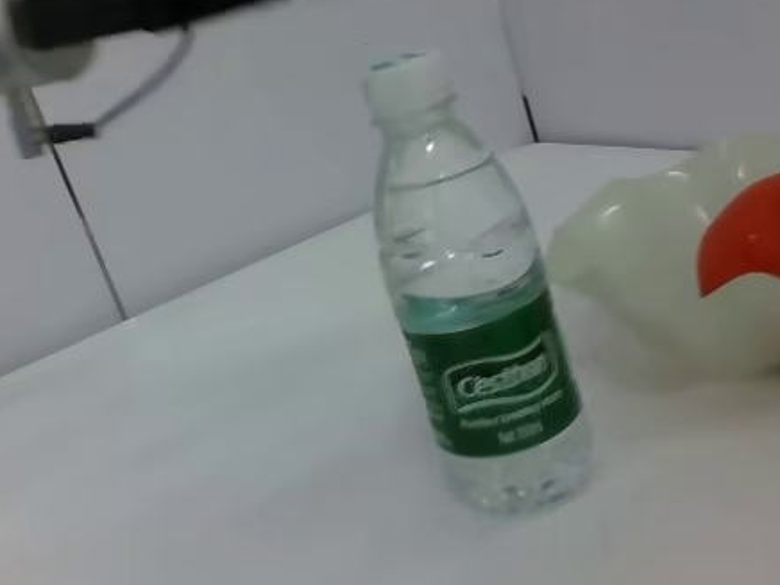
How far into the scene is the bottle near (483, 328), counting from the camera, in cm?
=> 39.1 centimetres.
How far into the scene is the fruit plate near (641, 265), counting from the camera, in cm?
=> 54.7 centimetres.
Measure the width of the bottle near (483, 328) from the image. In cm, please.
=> 5.9 centimetres.
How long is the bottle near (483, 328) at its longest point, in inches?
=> 6.9 inches.
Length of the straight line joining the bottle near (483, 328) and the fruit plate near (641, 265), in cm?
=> 18.8 centimetres.
